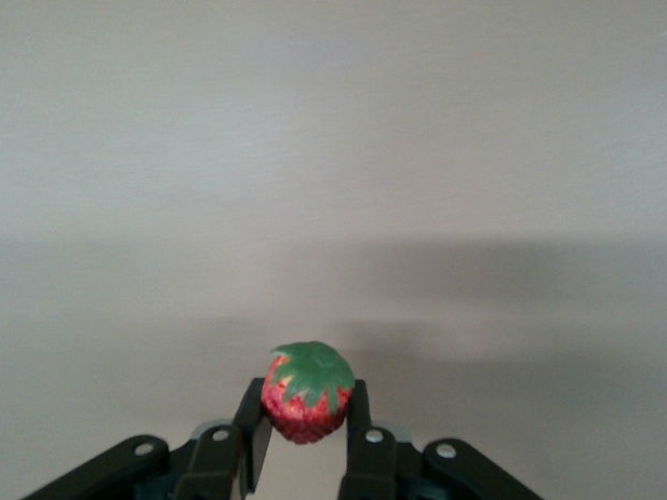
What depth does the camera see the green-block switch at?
can't see any green-block switch

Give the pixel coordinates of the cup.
no cup in view

